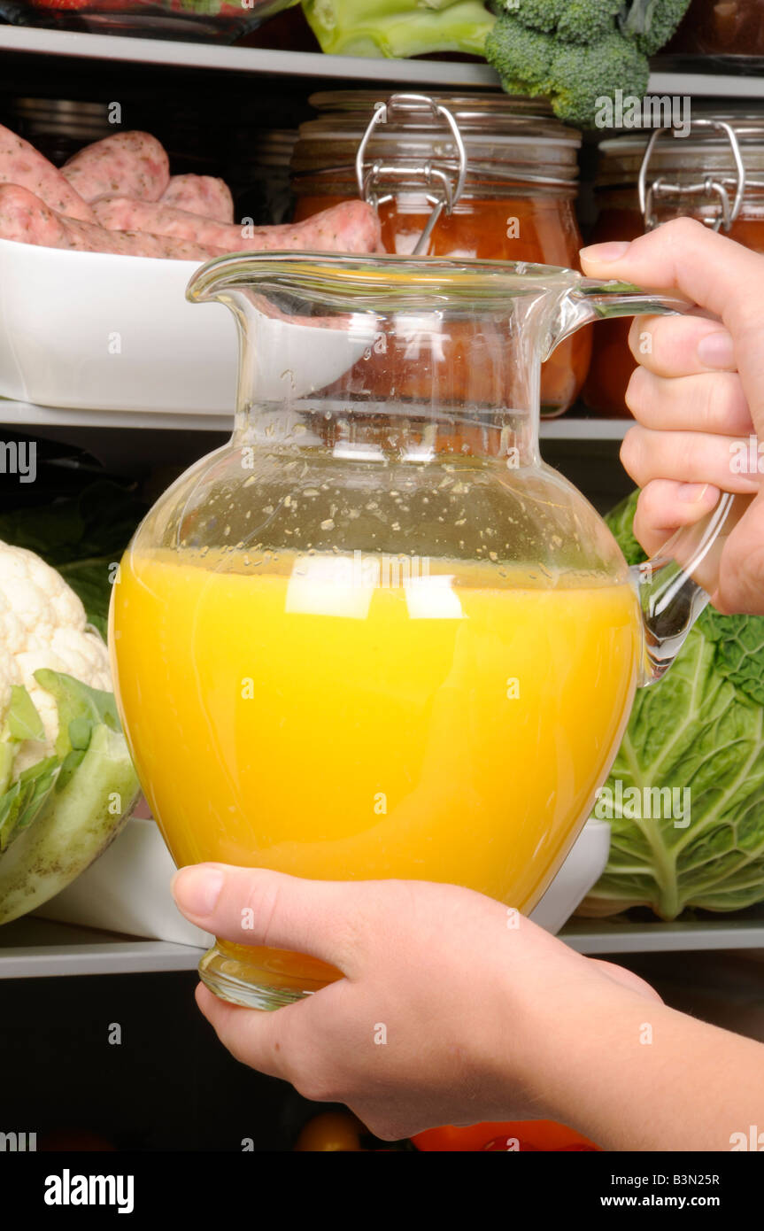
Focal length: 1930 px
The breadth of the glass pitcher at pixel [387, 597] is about 14.8 cm.
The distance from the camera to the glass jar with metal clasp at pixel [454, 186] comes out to 73.9 cm.
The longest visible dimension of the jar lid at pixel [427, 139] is 10.8 cm.
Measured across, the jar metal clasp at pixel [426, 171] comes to 4.3 cm.
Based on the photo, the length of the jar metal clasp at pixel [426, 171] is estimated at 6.0 cm.
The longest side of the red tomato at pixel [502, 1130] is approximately 7.2 cm.
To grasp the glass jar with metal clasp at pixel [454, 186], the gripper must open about 11.6 cm.
